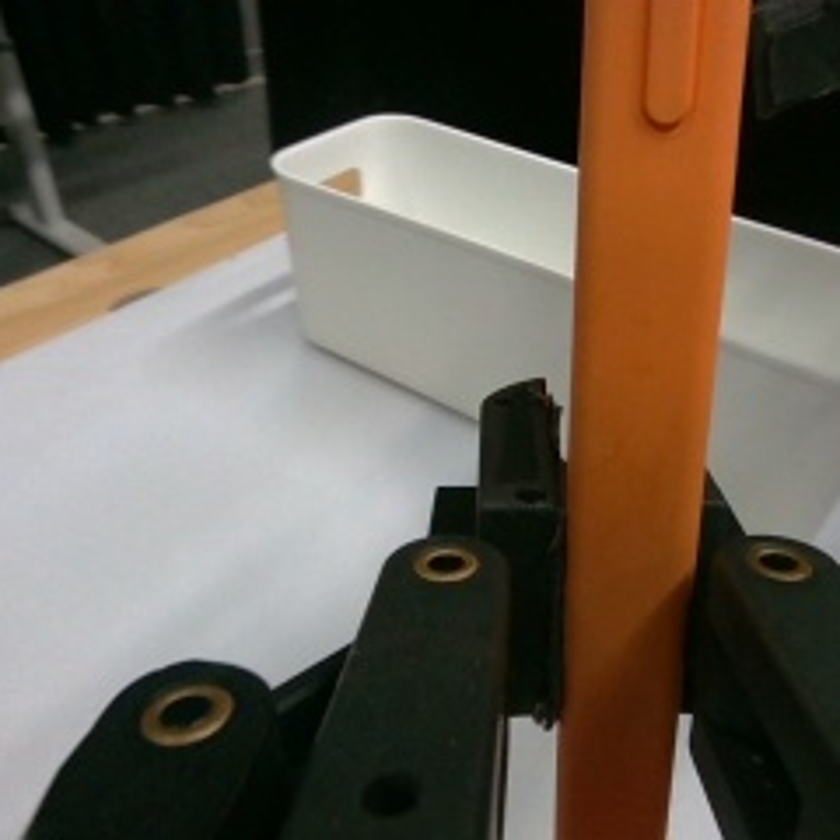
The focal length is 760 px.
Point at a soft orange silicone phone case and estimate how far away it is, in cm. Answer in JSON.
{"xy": [663, 43], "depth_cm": 6.3}
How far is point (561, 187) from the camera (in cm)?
36.4
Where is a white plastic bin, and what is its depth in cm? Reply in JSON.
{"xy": [397, 288], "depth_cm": 33.0}
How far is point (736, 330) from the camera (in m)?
0.352
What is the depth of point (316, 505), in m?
0.310
